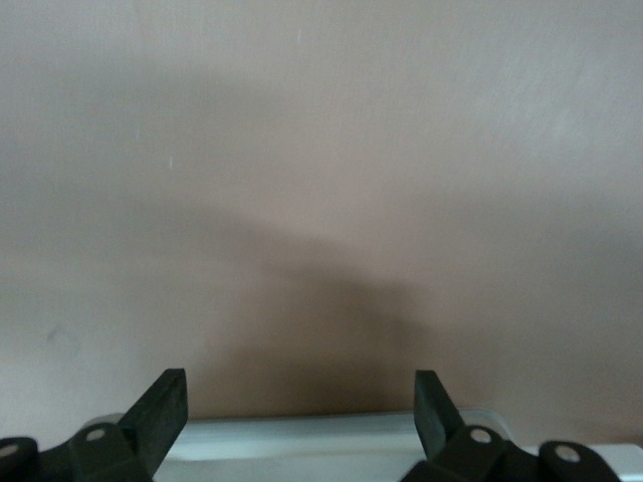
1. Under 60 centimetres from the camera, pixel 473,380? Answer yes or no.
Yes
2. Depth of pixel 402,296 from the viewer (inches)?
~10.7 inches
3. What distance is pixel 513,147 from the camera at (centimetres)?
~23.2 centimetres
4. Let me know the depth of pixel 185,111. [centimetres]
~23.5 centimetres
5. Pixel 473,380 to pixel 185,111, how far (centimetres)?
~27.7 centimetres
